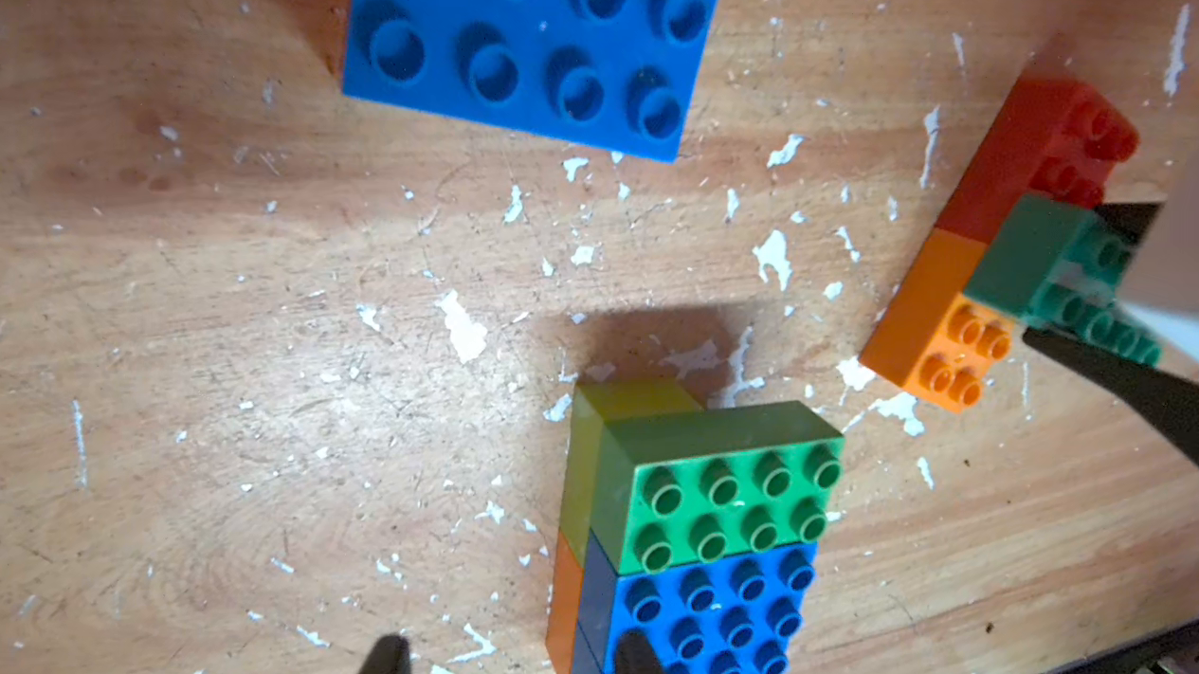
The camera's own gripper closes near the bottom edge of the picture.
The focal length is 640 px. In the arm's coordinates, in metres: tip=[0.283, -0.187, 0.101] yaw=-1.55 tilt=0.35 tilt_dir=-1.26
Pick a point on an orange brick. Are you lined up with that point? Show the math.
Orange brick: pixel (939, 342)
Where the gripper would land: (404, 394)
Error right in the image ≈ 0.164 m
Error up in the image ≈ -0.001 m
Image right, in the arm's axes = (cos(yaw), sin(yaw)) = (cos(-1.55), sin(-1.55)) = (0.021, -1.000)
Image up, in the arm's axes = (-sin(yaw), cos(yaw)) = (1.000, 0.021)
Move = error right × image right + error up × image up = 0.164 × (0.021, -1.000) + (-0.001) × (1.000, 0.021) = (0.002, -0.164) m
Goal = tip + move = (0.283, -0.187) + (0.002, -0.164) = (0.285, -0.351) m
Distance to move = √(0.002² + (-0.164)²) = 0.164 m
Lined up (within 0.02 m)? 0.164 ≥ 0.02, so no
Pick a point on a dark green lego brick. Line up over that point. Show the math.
Dark green lego brick: pixel (712, 484)
Where the gripper would land: (404, 394)
Error right in the image ≈ 0.067 m
Error up in the image ≈ -0.013 m
Image right, in the arm's axes = (cos(yaw), sin(yaw)) = (cos(-1.55), sin(-1.55)) = (0.021, -1.000)
Image up, in the arm's axes = (-sin(yaw), cos(yaw)) = (1.000, 0.021)
Move = error right × image right + error up × image up = 0.067 × (0.021, -1.000) + (-0.013) × (1.000, 0.021) = (-0.012, -0.067) m
Goal = tip + move = (0.283, -0.187) + (-0.012, -0.067) = (0.271, -0.254) m
Distance to move = √((-0.012)² + (-0.067)²) = 0.068 m
Lined up before moving (within 0.02 m)? 0.068 ≥ 0.02, so no
